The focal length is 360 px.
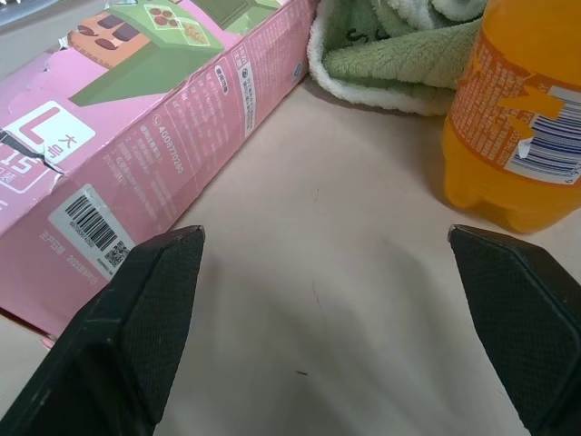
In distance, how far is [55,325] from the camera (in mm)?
103

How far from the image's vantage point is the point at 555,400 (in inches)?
2.38

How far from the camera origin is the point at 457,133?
124mm

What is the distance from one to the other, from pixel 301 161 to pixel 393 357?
91 mm

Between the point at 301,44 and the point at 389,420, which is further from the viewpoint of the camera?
the point at 301,44

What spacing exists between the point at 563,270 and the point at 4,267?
0.121 metres

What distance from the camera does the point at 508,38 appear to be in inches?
3.70

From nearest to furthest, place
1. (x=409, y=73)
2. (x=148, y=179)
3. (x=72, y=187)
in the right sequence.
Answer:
(x=72, y=187) → (x=148, y=179) → (x=409, y=73)

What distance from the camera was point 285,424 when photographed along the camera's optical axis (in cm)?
10.2

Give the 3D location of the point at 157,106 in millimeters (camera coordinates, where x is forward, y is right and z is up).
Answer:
(112, -42, 35)

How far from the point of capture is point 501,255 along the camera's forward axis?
0.251ft

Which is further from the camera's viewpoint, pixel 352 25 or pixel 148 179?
pixel 352 25

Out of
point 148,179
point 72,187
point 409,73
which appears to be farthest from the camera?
point 409,73

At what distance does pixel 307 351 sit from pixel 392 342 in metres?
0.027

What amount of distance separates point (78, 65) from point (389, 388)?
0.135 meters

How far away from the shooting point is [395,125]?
0.173 meters

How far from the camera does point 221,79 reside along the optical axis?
0.134 meters

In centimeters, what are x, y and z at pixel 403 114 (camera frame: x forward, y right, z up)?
(17.8, 5.6, 5.2)

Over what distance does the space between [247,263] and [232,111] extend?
6.3cm

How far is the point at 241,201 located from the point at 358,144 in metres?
0.061

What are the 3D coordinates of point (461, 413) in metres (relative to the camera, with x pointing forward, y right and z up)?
(0.099, 0.047, -0.054)

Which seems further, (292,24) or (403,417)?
(292,24)

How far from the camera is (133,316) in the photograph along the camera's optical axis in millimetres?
61
